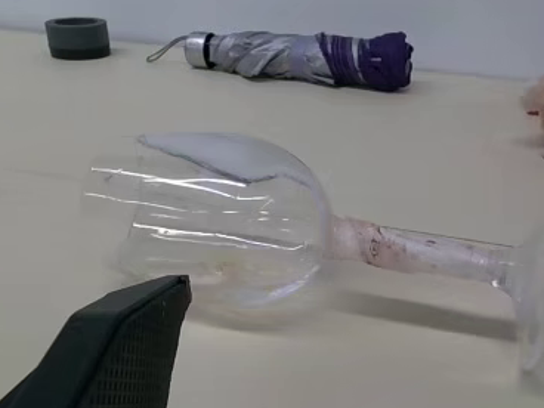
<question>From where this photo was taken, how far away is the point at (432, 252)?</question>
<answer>22.7 centimeters</answer>
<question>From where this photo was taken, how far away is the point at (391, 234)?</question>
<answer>23.3 centimeters</answer>
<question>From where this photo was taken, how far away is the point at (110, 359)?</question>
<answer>7.0 centimeters</answer>
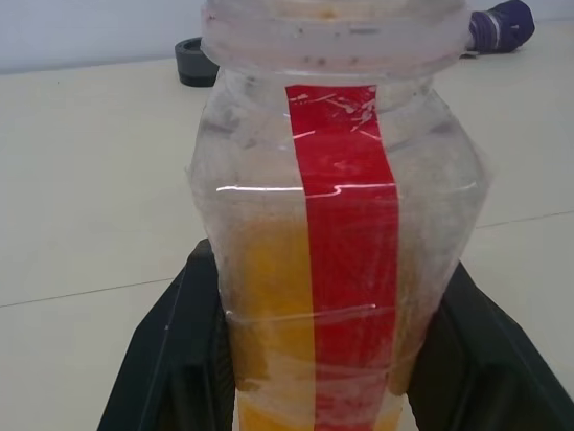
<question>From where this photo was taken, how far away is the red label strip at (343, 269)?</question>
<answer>5.9 centimeters</answer>
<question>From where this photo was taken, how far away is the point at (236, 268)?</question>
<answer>6.3 centimeters</answer>
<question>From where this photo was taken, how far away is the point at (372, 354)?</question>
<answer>6.5 centimeters</answer>
